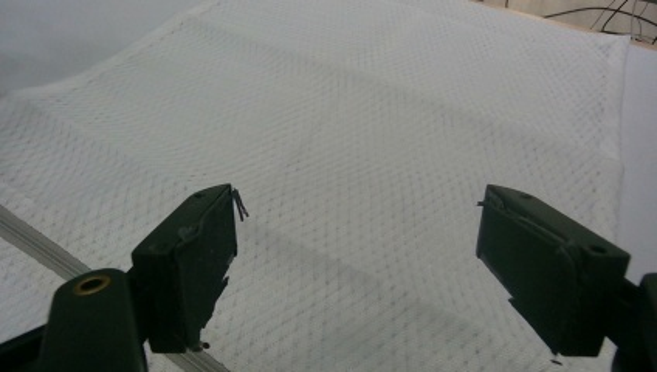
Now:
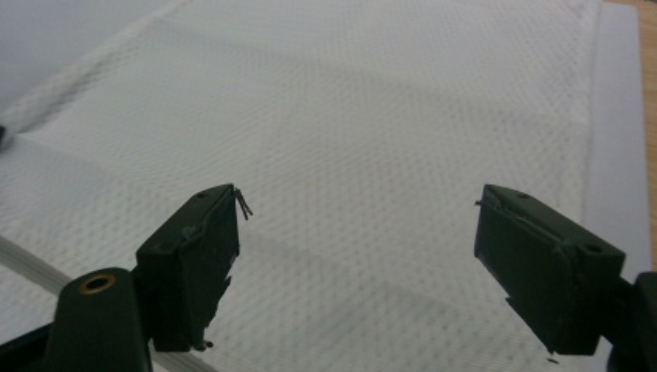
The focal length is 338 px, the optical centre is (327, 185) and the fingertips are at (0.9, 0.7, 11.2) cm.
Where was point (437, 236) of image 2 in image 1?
[455, 252]
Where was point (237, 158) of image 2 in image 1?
[267, 160]
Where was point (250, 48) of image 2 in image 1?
[283, 52]
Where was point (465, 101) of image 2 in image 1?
[496, 125]
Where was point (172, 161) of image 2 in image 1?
[200, 156]
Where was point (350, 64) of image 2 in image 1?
[383, 78]
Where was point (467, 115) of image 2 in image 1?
[498, 139]
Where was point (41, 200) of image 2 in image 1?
[59, 181]
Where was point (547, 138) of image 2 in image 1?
[578, 170]
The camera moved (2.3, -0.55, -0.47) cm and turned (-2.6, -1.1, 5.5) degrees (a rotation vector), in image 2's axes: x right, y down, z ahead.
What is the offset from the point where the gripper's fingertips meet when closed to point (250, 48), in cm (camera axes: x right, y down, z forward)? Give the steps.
Match in image 1: (283, 52)
Lens distortion: small
With the camera's turn undone = (283, 52) rotated by (2.6, 1.1, -5.5) degrees = (275, 39)
Shift in x = 275 - 250 = 25 px
Pixels from centre = 275 - 327 = -52 px
Depth = (focal length * move right - pixels from centre * move ahead) / shift = (338 * 2.3 - (-52) * (-0.47)) / 25 = (777.4 - 24.44) / 25 = 752.96 / 25 = 30.1 cm
Right of the camera ≈ -7.0 cm
Down from the camera ≈ -12.3 cm
Offset = (right, down, depth) - fingertips = (-7.0, -12.3, 30.1) - (0.9, 0.7, 11.2) = (-7.9, -13.0, 18.9) cm
Between the fingers? no
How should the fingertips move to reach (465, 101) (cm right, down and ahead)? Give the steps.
Match in image 1: (496, 125)
Lens distortion: small
With the camera's turn undone = (496, 125) rotated by (2.6, 1.1, -5.5) degrees = (499, 92)
Shift in x = 499 - 465 = 34 px
Pixels from centre = 499 - 327 = 172 px
Depth = (focal length * move right - pixels from centre * move ahead) / shift = (338 * 2.3 - 172 * (-0.47)) / 34 = (777.4 - (-80.84)) / 34 = 858.24 / 34 = 25.2 cm
Right of the camera = (x - centre x) * depth / focal length = (465 - 327) * 25.2 / 338 = 10.3 cm
Down from the camera = (y - centre y) * depth / focal length = (101 - 185) * 25.2 / 338 = -6.3 cm
Offset = (right, down, depth) - fingertips = (10.3, -6.3, 25.2) - (0.9, 0.7, 11.2) = (9.4, -7.0, 14.0) cm
Between the fingers? no
